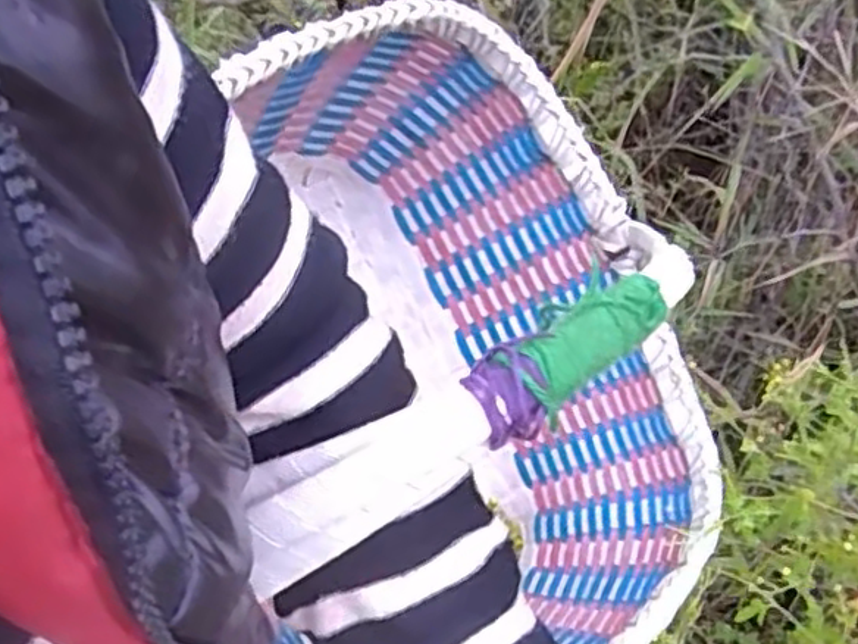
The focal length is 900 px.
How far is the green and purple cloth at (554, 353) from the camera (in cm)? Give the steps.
Opposite edges: (488, 439), (660, 292)
Physical size ≈ 7.7 cm
Apparent size = sqrt((660 - 488)^2 + (439 - 292)^2) = 226 px
Distance = focal length * physical size / apparent size = 900 * 7.7 / 226 = 30.7 cm
